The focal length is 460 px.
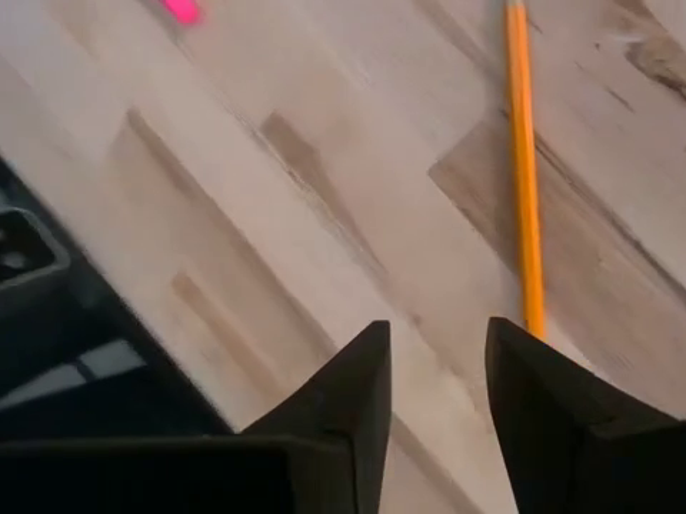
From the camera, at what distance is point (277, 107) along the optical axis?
0.649 feet

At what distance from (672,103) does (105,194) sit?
0.263 m

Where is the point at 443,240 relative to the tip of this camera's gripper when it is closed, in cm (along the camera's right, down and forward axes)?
(1.8, -2.5, 7.4)

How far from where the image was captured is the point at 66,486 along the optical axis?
37 mm

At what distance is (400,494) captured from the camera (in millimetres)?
228

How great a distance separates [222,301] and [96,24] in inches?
5.68

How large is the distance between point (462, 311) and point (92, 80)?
21.2cm

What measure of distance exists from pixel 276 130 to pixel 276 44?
1.34 inches

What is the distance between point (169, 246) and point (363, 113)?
0.130 metres

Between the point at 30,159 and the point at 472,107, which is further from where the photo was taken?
the point at 30,159

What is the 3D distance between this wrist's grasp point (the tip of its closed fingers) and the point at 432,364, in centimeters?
9.8

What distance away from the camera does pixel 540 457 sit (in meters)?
0.068

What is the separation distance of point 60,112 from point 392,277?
0.198m

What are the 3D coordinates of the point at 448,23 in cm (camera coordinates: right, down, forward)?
(3.7, -8.2, 15.8)

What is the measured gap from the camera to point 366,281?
0.202m

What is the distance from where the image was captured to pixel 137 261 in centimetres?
26.3

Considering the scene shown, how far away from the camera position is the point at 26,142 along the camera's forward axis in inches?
10.82

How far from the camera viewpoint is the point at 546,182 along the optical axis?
0.157 meters

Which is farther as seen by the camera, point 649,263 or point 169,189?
point 169,189

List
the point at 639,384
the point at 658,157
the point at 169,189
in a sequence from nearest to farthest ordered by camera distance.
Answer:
the point at 658,157
the point at 639,384
the point at 169,189

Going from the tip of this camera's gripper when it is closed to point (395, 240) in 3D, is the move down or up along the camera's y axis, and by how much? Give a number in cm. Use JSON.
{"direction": "up", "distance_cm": 2.5}

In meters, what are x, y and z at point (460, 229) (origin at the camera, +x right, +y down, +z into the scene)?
(0.046, -0.011, 0.176)

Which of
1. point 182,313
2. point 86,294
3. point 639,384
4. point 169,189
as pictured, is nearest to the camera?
point 639,384

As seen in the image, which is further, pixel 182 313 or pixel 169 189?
pixel 182 313

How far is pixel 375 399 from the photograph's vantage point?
2.83 inches

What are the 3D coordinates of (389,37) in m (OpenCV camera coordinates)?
(0.017, -0.081, 0.168)

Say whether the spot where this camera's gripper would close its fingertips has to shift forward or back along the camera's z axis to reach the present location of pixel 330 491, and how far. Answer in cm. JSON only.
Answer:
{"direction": "back", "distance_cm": 6.1}
